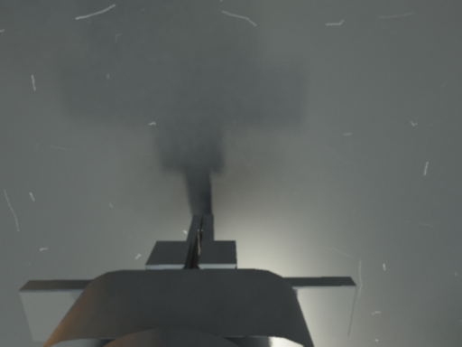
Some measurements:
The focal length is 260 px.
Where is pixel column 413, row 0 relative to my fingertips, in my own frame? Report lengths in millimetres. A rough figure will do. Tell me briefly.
103 millimeters right, 118 millimeters up and 12 millimeters forward from the fingertips.
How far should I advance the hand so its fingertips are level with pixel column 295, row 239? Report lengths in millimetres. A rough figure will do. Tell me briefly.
9 millimeters forward.
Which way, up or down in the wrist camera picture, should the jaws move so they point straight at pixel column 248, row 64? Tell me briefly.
Shift up.
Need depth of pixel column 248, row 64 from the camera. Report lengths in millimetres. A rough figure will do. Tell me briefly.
Roughly 133 millimeters.
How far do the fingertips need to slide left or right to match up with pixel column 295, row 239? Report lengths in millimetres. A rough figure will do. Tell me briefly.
It's 55 millimeters right.
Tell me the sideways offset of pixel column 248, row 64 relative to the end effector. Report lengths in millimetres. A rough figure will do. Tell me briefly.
Looks like 24 millimeters right.
